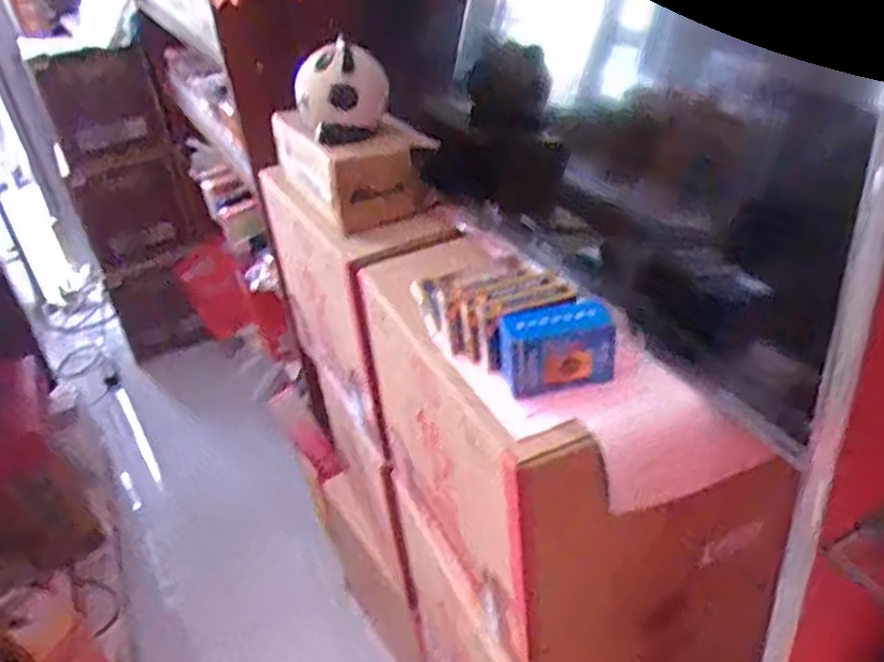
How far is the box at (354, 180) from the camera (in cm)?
101.9
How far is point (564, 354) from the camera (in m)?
0.63
